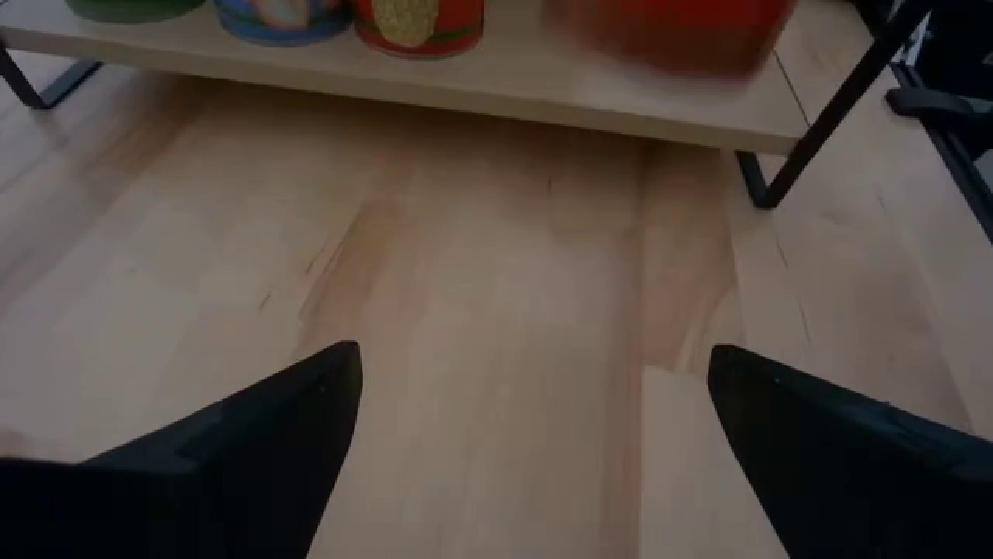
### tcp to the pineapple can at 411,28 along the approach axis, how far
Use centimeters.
17.6cm

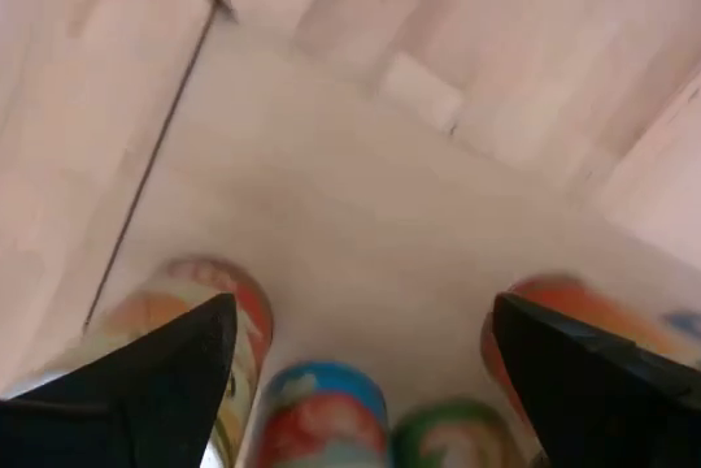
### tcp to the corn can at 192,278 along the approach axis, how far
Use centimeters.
7.5cm

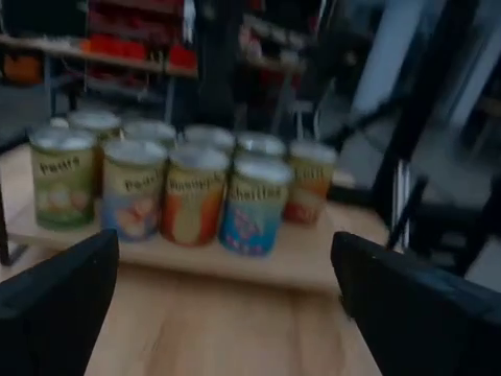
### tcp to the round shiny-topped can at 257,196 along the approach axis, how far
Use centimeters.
23.8cm

